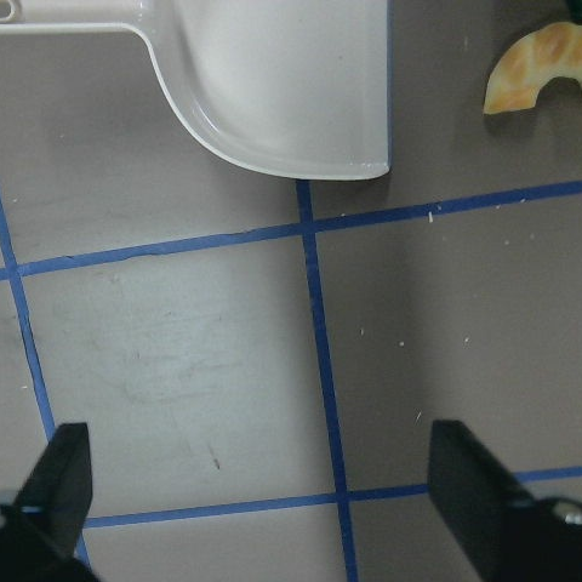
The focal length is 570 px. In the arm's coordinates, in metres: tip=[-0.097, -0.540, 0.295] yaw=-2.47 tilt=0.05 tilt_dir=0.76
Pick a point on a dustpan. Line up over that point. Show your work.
Dustpan: pixel (275, 84)
Going straight down, the gripper lands at: (262, 260)
Gap right in the image ≈ 0.009 m
Gap up in the image ≈ 0.131 m
Image right, in the arm's axes = (cos(yaw), sin(yaw)) = (cos(-2.47), sin(-2.47)) = (-0.783, -0.622)
Image up, in the arm's axes = (-sin(yaw), cos(yaw)) = (0.622, -0.783)
Move = gap right * image right + gap up * image up = 0.009 * (-0.783, -0.622) + 0.131 * (0.622, -0.783) = (0.074, -0.108) m
Goal = tip + move = (-0.097, -0.540) + (0.074, -0.108) = (-0.023, -0.648) m
Distance to move = sqrt(0.074^2 + (-0.108)^2) = 0.131 m
Lined up before the move (within 0.02 m)? 0.131 >= 0.02, so no
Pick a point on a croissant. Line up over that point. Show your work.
Croissant: pixel (561, 49)
Going straight down, the gripper lands at: (262, 260)
Gap right in the image ≈ 0.197 m
Gap up in the image ≈ 0.145 m
Image right, in the arm's axes = (cos(yaw), sin(yaw)) = (cos(-2.47), sin(-2.47)) = (-0.783, -0.622)
Image up, in the arm's axes = (-sin(yaw), cos(yaw)) = (0.622, -0.783)
Move = gap right * image right + gap up * image up = 0.197 * (-0.783, -0.622) + 0.145 * (0.622, -0.783) = (-0.064, -0.236) m
Goal = tip + move = (-0.097, -0.540) + (-0.064, -0.236) = (-0.161, -0.776) m
Distance to move = sqrt((-0.064)^2 + (-0.236)^2) = 0.245 m
Lined up before the move (within 0.02 m)? 0.245 >= 0.02, so no
